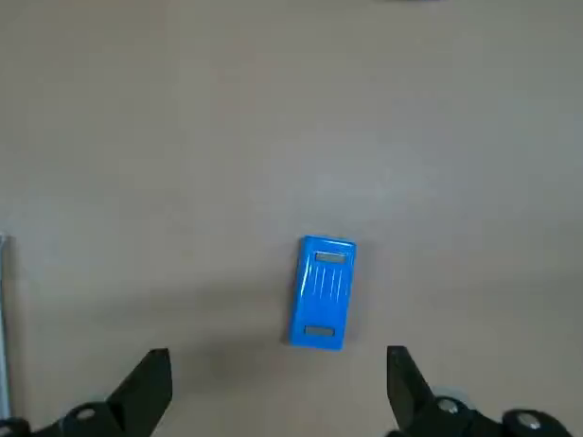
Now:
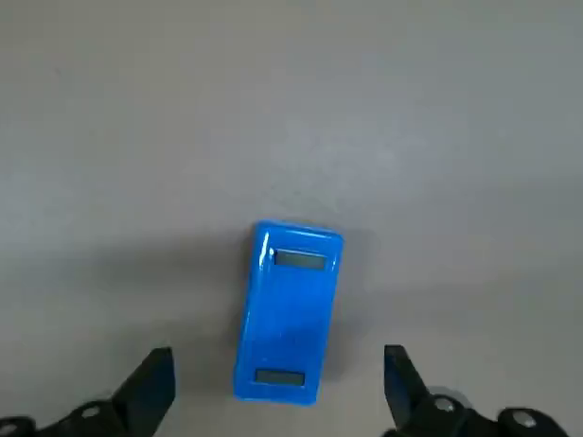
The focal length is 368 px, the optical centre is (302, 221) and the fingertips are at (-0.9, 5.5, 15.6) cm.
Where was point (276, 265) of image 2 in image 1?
[316, 261]
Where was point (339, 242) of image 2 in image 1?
[354, 247]
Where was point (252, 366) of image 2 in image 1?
[302, 324]
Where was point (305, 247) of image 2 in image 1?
[333, 250]
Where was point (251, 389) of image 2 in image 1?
[301, 338]
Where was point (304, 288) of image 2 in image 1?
[333, 275]
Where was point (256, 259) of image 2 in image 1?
[302, 259]
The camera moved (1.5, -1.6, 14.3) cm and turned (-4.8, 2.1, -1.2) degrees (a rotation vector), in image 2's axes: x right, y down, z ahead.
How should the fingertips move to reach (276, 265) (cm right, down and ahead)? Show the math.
In image 1: (316, 261)
Lens distortion: small
With the camera's turn undone = (316, 261) rotated by (4.8, -2.1, 1.2) degrees = (302, 230)
Parallax in y = 230 − 265 = -35 px
Pixels from centre = 230 − 221 = 9 px
Depth = (focal length × move down − pixels from centre × move ahead) ÷ parallax = (368 × (-1.6) − 9 × 14.3) ÷ (-35) = (-588.8 − 128.7) ÷ (-35) = -717.5 ÷ (-35) = 20.5 cm
Right of the camera = (x − centre x) × depth ÷ focal length = (276 − 302) × 20.5 ÷ 368 = -1.4 cm
Down from the camera = (y − centre y) × depth ÷ focal length = (265 − 221) × 20.5 ÷ 368 = 2.5 cm
From the fingertips = (right, down, depth) − fingertips = (-1.4, 2.5, 20.5) − (-0.9, 5.5, 15.6) = (-0.5, -3.0, 4.9) cm
Between the fingers? no
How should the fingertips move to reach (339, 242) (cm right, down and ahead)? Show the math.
In image 1: (354, 247)
Lens distortion: small
With the camera's turn undone = (354, 247) rotated by (4.8, -2.1, 1.2) degrees = (340, 217)
Parallax in y = 217 − 242 = -25 px
Pixels from centre = 217 − 221 = -4 px
Depth = (focal length × move down − pixels from centre × move ahead) ÷ parallax = (368 × (-1.6) − (-4) × 14.3) ÷ (-25) = (-588.8 − (-57.2)) ÷ (-25) = -531.6 ÷ (-25) = 21.3 cm
Right of the camera = (x − centre x) × depth ÷ focal length = (339 − 302) × 21.3 ÷ 368 = 2.1 cm
Down from the camera = (y − centre y) × depth ÷ focal length = (242 − 221) × 21.3 ÷ 368 = 1.2 cm
From the fingertips = (right, down, depth) − fingertips = (2.1, 1.2, 21.3) − (-0.9, 5.5, 15.6) = (3.0, -4.3, 5.7) cm
Between the fingers? no
